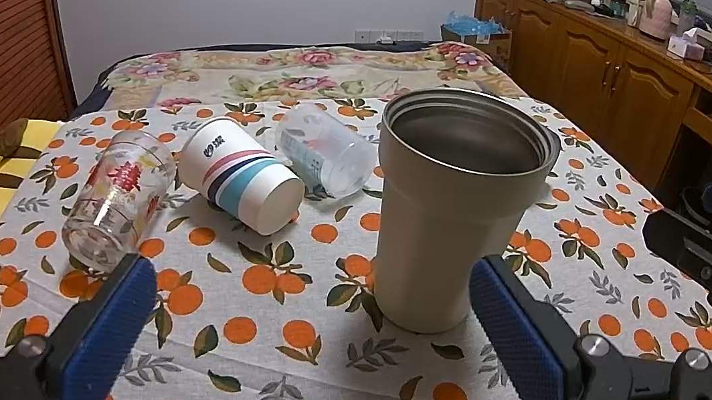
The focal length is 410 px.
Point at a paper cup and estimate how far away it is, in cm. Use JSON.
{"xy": [223, 163], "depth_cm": 30.2}
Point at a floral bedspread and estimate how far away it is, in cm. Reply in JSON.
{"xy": [174, 79], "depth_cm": 122.6}
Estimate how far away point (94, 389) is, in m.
0.067
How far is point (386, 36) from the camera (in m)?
2.361
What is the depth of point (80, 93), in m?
2.240
